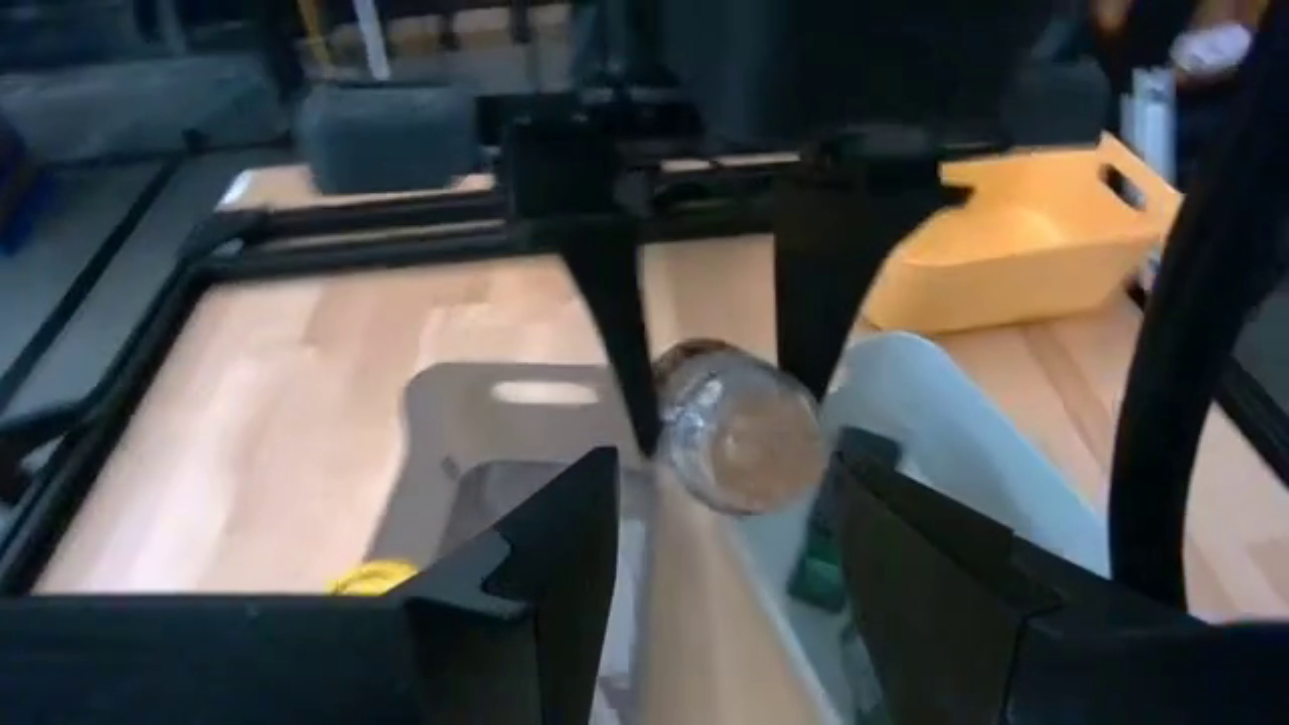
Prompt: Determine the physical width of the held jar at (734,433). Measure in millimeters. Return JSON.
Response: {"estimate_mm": 39}

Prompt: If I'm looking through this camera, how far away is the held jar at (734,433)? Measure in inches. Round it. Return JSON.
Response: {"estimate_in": 6}

